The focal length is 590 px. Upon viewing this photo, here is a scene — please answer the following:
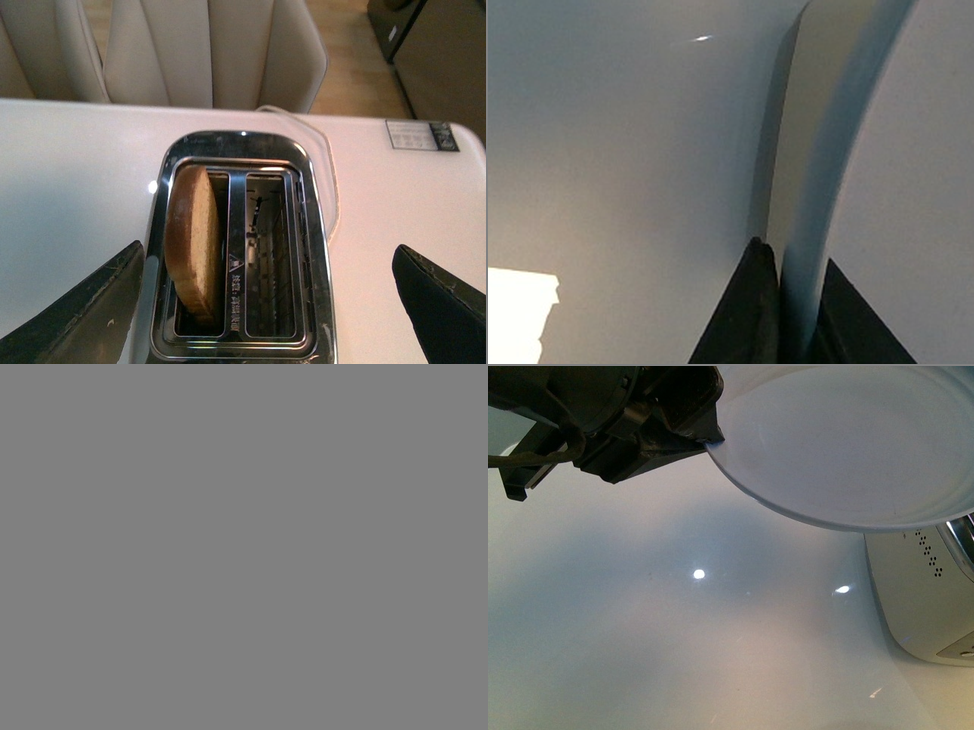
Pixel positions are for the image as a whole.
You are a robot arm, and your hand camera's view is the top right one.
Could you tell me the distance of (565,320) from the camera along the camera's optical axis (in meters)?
0.37

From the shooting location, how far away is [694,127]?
0.42 metres

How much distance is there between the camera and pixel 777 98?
1.503 ft

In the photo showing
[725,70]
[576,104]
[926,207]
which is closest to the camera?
[926,207]

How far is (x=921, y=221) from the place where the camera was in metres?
0.13

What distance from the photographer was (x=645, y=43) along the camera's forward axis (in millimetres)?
395

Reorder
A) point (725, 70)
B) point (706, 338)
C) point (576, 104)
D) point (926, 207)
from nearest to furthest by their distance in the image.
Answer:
1. point (706, 338)
2. point (926, 207)
3. point (576, 104)
4. point (725, 70)

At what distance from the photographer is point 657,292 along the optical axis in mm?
405

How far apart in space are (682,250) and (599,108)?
4.48 inches

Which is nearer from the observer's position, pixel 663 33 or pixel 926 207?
pixel 926 207

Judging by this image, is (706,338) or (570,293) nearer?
(706,338)

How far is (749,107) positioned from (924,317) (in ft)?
1.06

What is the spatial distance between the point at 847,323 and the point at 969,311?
0.08 metres

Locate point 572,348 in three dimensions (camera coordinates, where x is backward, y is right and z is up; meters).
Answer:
(-0.372, -0.098, -0.102)

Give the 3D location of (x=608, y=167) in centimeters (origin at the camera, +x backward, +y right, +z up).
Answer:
(-38.2, -7.9, 0.9)

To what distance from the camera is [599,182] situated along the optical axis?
0.38m

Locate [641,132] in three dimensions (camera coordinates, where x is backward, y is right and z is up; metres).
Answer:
(-0.395, -0.060, 0.034)

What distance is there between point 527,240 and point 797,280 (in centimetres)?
29.9

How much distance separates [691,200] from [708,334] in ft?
1.12

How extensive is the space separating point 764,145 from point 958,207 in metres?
0.32

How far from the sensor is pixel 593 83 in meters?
0.38

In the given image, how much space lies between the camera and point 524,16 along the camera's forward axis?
0.35 metres

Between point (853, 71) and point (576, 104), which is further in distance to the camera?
point (576, 104)
